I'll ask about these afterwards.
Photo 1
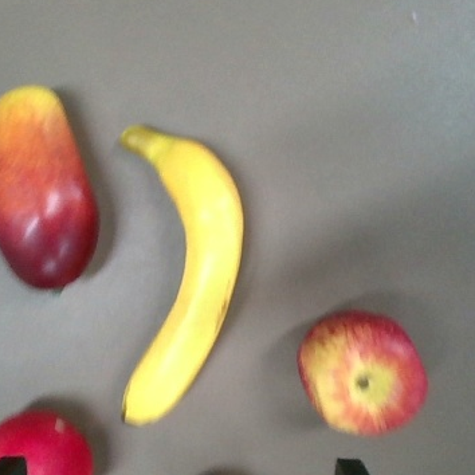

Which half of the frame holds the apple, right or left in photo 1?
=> right
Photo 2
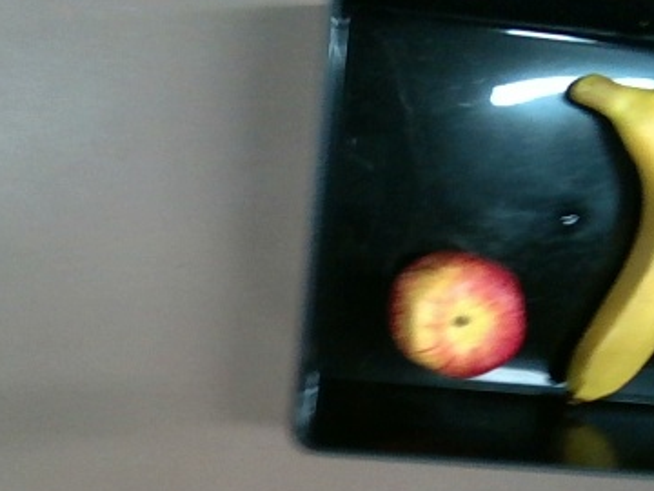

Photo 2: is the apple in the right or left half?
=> right
